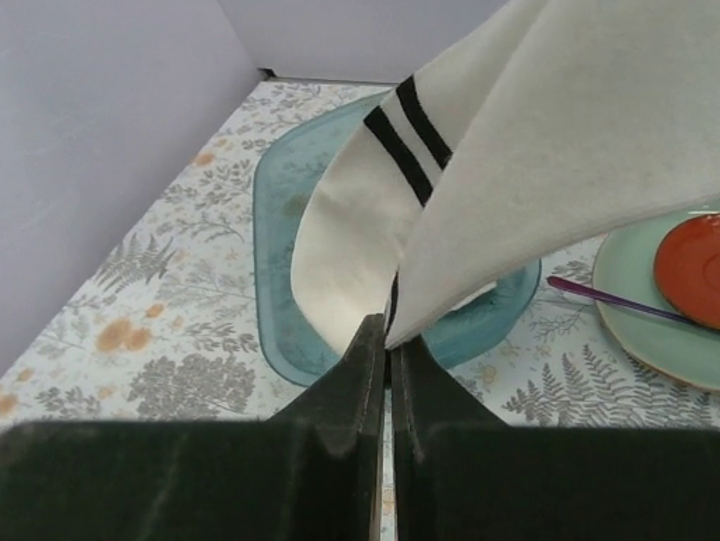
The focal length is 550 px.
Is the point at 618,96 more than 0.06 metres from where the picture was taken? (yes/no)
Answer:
Yes.
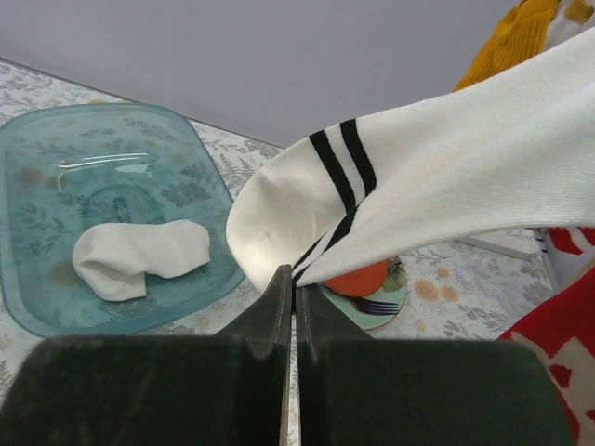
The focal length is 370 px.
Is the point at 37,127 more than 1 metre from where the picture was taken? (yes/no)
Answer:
No.
